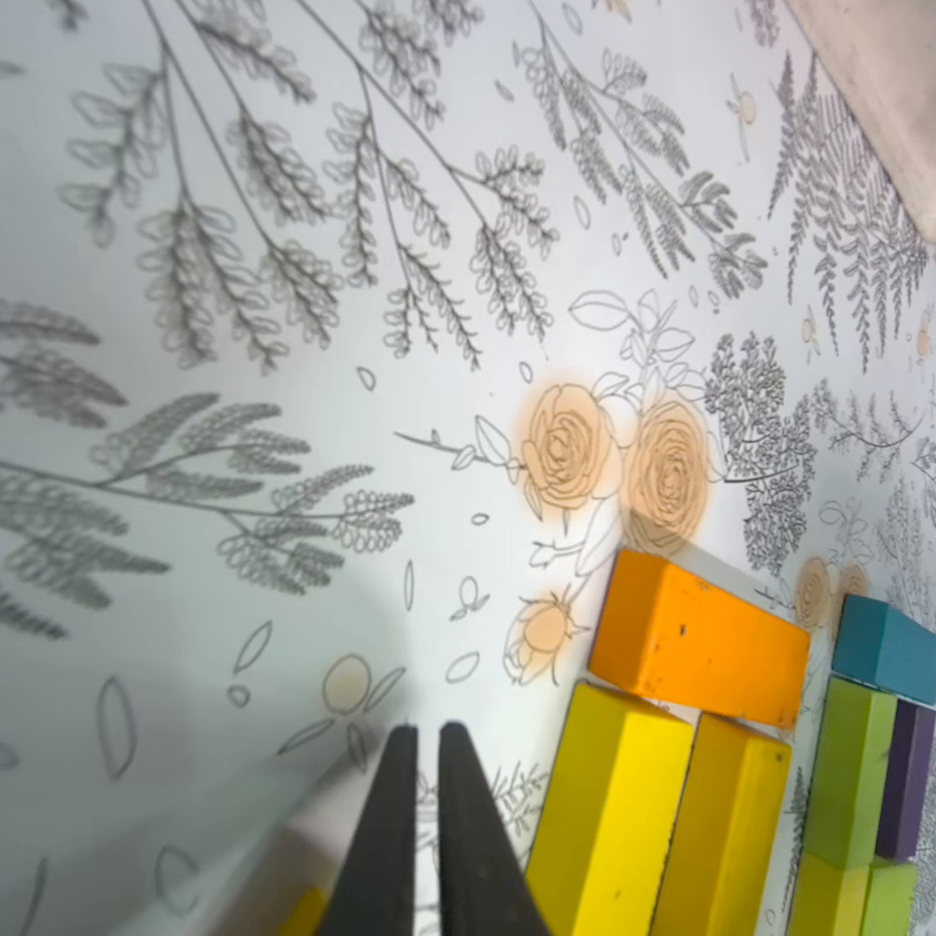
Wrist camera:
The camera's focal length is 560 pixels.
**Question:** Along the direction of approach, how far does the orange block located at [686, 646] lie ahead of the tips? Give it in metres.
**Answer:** About 0.035 metres.

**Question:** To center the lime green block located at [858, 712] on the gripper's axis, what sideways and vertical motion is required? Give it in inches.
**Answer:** 6.5 inches to the right, 3.7 inches down.

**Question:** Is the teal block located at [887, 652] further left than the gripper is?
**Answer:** Nope.

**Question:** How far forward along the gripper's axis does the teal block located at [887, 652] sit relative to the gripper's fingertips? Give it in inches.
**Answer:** About 3.7 inches.

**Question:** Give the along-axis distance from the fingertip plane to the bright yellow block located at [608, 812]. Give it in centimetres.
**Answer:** About 0.9 centimetres.

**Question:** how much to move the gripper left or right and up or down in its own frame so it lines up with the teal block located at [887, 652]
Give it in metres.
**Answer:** 0.179 metres to the right, 0.080 metres down.

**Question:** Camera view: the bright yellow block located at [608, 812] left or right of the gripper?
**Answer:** Right.

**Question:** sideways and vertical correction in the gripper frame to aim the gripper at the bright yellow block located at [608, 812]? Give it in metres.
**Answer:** 0.039 metres to the right, 0.031 metres down.

